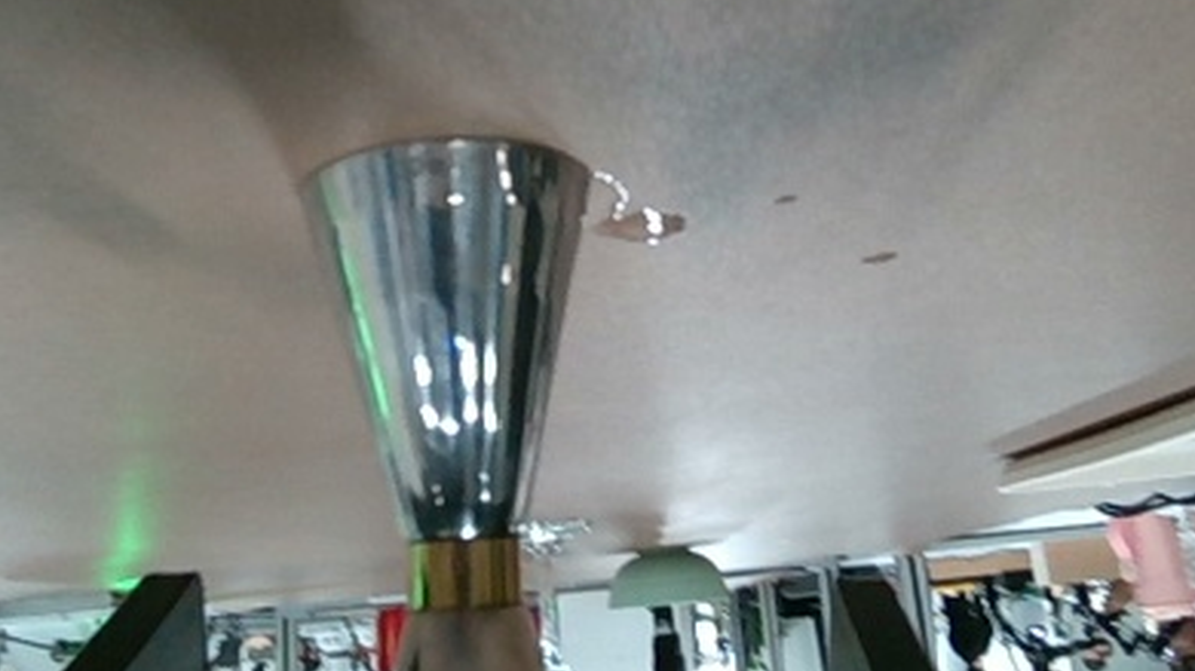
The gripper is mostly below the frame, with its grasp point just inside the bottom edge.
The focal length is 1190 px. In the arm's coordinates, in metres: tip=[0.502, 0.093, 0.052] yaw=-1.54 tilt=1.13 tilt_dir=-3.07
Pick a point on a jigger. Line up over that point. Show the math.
Jigger: pixel (448, 234)
Where the gripper would land: (482, 234)
Gap right in the image ≈ -0.002 m
Gap up in the image ≈ 0.032 m
Image right, in the arm's axes = (cos(yaw), sin(yaw)) = (cos(-1.54), sin(-1.54)) = (0.031, -1.000)
Image up, in the arm's axes = (-sin(yaw), cos(yaw)) = (1.000, 0.031)
Move = gap right * image right + gap up * image up = -0.002 * (0.031, -1.000) + 0.032 * (1.000, 0.031) = (0.032, 0.003) m
Goal = tip + move = (0.502, 0.093) + (0.032, 0.003) = (0.534, 0.096) m
Distance to move = sqrt(0.032^2 + 0.003^2) = 0.032 m
Lined up to begin with (within 0.02 m)? 0.032 >= 0.02, so no
